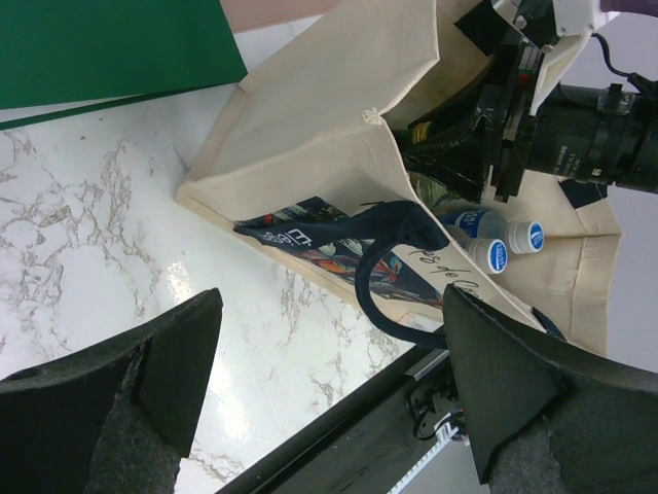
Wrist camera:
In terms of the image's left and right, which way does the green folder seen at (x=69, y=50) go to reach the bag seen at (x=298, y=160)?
right

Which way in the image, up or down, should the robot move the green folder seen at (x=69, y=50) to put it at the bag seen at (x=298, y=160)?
down

